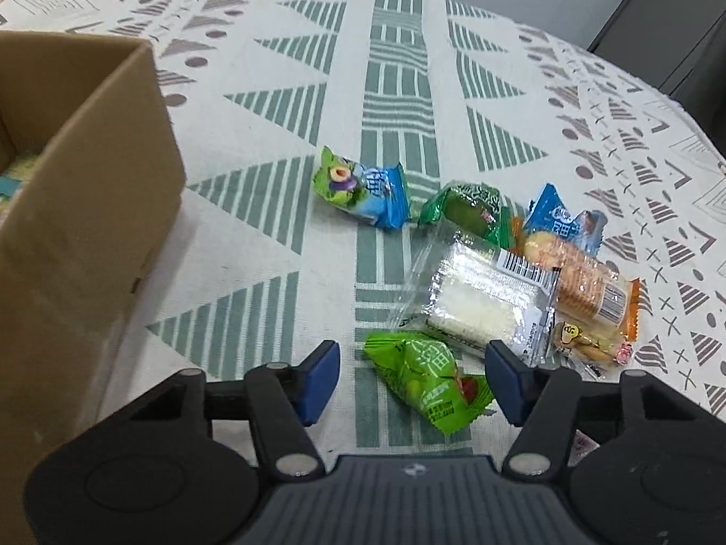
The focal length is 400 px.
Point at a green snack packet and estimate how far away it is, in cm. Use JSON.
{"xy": [416, 365], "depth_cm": 15.0}
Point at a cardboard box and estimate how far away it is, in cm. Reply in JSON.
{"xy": [75, 245], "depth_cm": 8.7}
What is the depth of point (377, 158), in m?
0.248
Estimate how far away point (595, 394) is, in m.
0.087
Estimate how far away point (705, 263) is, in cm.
30.9
